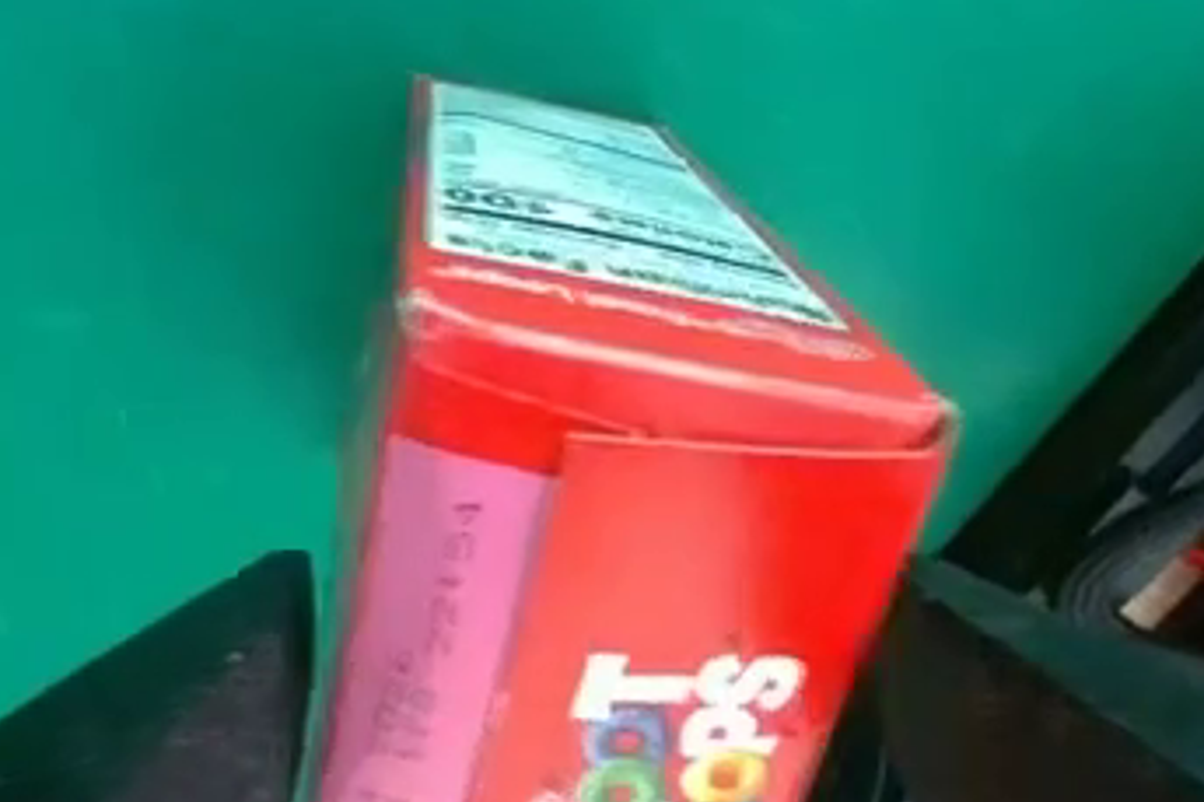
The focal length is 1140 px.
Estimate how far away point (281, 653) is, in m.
0.09
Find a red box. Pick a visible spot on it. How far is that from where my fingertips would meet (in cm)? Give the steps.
Where the fingertips would meet: pixel (621, 613), depth ≈ 10.9 cm
Red box: pixel (663, 436), depth ≈ 8.0 cm
Forward = object depth − fingertip depth = 8.0 − 10.9 = -2.9 cm
Right of the fingertips ≈ 0.0 cm
Down from the fingertips ≈ -1.7 cm
Distance = √(forward² + right² + down²) = √((-2.9)² + 0.0² + (-1.7)²) = 3.4 cm
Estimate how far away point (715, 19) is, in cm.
18.4
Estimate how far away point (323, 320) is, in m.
0.20
